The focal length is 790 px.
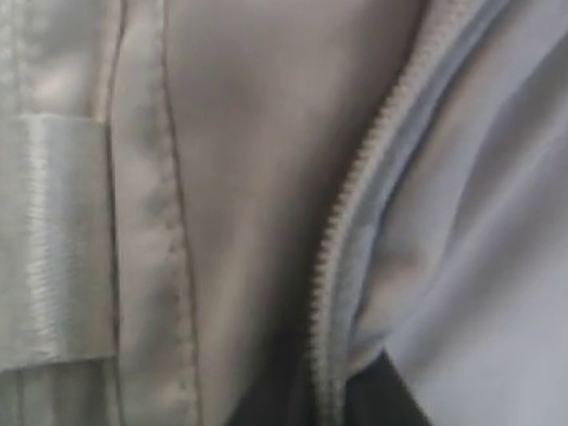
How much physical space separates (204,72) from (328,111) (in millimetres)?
20

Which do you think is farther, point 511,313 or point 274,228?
point 511,313

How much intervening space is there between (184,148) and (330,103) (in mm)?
23

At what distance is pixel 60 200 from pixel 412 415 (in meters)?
0.062

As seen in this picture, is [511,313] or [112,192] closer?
[112,192]

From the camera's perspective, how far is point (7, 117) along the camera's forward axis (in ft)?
0.405

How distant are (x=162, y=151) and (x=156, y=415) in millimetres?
39

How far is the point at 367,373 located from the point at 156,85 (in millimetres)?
53

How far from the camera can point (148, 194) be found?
121mm

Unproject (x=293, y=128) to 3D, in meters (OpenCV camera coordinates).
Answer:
(0.001, -0.012, 0.116)

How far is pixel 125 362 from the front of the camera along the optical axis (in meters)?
0.121

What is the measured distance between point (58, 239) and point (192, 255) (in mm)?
20

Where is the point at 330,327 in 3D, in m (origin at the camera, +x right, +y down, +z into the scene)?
(0.006, 0.016, 0.109)

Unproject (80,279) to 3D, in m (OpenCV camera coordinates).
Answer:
(-0.031, 0.010, 0.121)

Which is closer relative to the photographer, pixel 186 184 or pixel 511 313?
pixel 186 184

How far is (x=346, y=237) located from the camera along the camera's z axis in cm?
10.8

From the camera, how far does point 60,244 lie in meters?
0.121

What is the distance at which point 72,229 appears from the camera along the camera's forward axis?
12.2 cm

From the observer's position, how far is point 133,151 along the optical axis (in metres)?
0.122

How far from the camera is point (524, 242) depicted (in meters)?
0.167

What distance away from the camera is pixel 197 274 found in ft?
0.389
